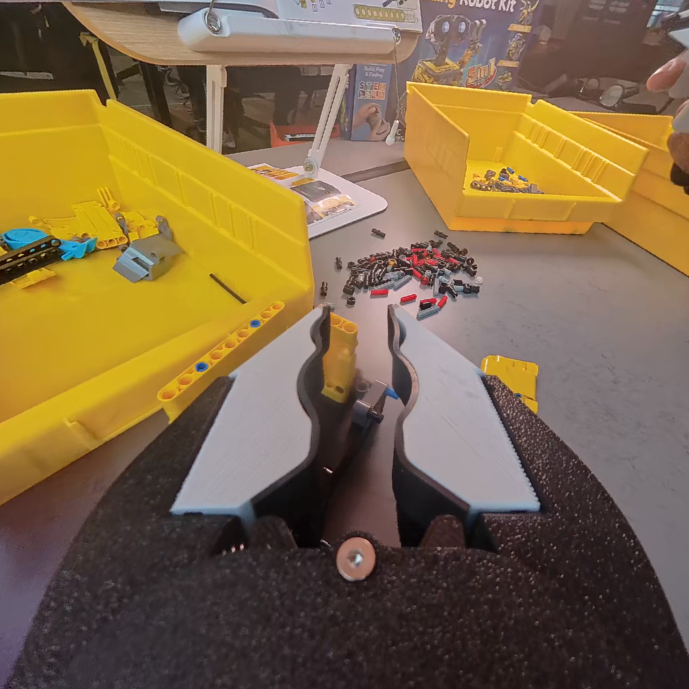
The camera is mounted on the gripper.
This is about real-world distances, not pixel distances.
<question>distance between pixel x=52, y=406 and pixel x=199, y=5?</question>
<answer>0.254 meters</answer>
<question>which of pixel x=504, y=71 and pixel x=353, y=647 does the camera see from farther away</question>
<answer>pixel x=504, y=71</answer>
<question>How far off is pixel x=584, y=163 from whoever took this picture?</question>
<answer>0.425 meters</answer>
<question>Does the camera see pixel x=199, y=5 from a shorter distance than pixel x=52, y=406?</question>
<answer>no</answer>
